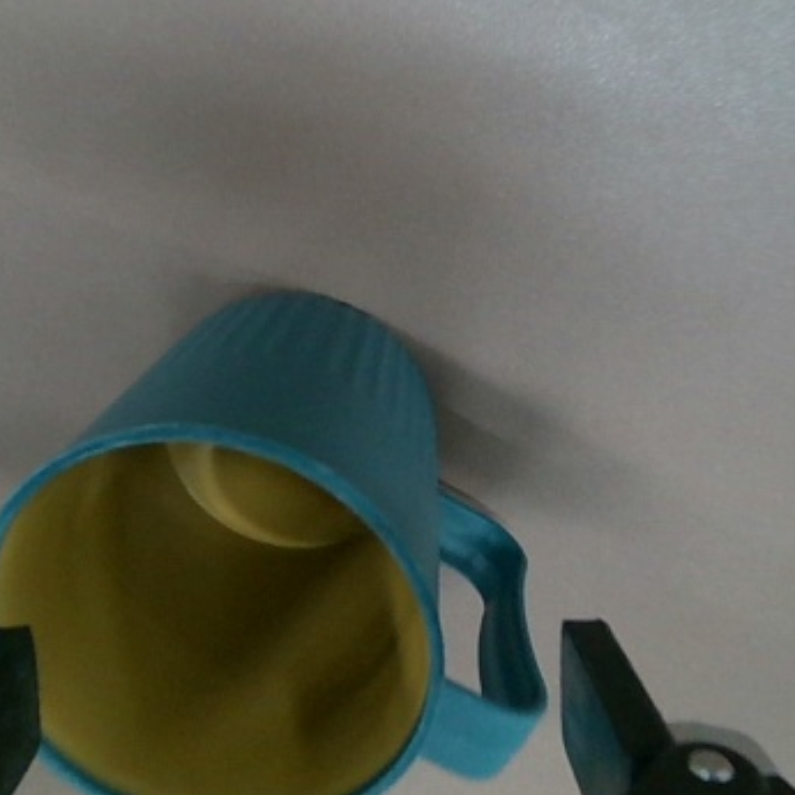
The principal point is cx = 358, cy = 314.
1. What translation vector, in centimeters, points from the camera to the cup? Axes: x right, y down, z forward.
-3.5, 6.3, 22.4
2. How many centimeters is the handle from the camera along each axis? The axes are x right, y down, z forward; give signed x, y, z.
2.4, 8.4, 17.8
